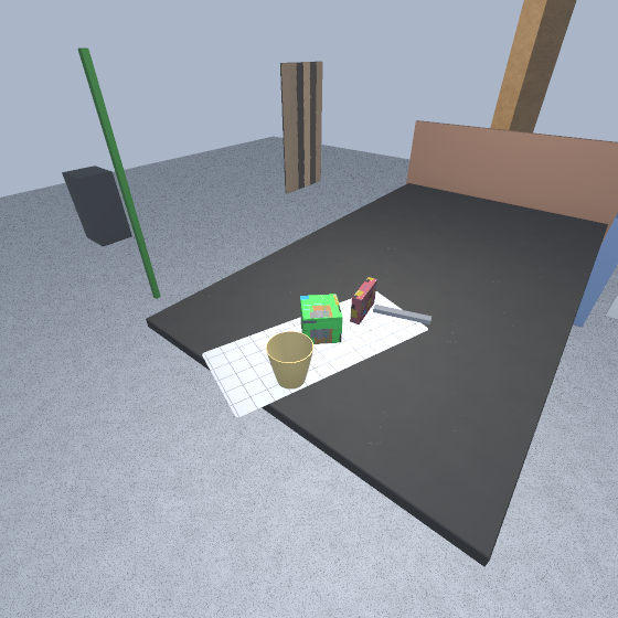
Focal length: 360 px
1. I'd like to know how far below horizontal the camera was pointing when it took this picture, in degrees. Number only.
36
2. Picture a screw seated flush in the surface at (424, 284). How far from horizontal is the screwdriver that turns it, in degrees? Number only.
90
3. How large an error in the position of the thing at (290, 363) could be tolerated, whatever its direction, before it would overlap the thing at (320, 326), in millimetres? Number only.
63
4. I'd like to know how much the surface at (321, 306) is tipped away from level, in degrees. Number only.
0
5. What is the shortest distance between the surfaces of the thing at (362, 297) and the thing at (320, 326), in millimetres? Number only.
36
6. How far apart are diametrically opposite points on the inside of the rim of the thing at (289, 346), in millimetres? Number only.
92
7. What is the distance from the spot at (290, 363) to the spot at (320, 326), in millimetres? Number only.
171
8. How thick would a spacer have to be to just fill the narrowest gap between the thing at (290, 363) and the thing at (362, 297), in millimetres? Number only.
195
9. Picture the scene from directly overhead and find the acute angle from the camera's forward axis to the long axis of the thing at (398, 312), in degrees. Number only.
68
